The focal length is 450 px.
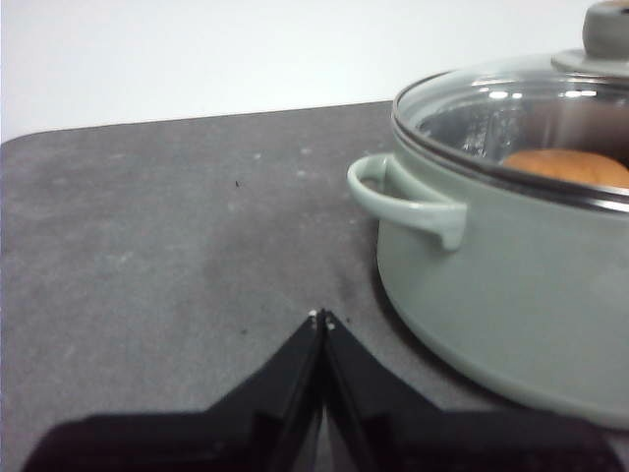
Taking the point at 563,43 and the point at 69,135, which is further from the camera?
the point at 563,43

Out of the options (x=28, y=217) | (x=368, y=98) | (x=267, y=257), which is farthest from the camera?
(x=368, y=98)

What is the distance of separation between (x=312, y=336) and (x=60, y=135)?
2.377ft

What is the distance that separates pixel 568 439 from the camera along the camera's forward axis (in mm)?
53

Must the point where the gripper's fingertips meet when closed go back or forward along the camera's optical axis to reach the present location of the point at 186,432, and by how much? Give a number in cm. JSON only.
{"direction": "back", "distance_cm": 7.8}

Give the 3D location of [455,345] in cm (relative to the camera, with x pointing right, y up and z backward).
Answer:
(7.1, -5.8, -23.8)

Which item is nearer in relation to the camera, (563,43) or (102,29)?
(102,29)

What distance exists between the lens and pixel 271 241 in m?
0.404

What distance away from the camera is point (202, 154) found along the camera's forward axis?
59.4cm

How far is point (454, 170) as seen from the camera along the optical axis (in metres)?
0.202

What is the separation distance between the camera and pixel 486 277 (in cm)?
20.7

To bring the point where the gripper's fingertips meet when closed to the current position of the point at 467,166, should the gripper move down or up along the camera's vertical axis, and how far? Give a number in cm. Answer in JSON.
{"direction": "up", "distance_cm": 5.8}

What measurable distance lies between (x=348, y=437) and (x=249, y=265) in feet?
0.978

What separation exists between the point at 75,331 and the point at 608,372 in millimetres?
320

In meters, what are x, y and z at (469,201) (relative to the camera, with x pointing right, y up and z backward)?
(0.065, 0.016, -0.199)

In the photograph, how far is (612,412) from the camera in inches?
8.02

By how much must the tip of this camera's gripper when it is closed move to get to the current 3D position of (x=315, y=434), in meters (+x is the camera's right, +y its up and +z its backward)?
(-0.001, -0.024, 0.018)

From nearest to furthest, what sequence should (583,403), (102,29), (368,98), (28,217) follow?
(583,403)
(28,217)
(102,29)
(368,98)

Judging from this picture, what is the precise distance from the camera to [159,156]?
0.594 m

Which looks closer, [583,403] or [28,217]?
[583,403]

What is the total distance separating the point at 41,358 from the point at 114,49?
53.8 centimetres

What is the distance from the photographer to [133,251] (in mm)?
400

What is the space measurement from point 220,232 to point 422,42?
536 mm

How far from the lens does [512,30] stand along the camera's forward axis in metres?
0.775

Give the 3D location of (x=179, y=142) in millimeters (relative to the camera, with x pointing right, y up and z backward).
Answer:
(-204, 135, -640)

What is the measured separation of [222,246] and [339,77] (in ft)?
1.539

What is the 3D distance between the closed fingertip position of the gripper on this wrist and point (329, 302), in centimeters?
19.9
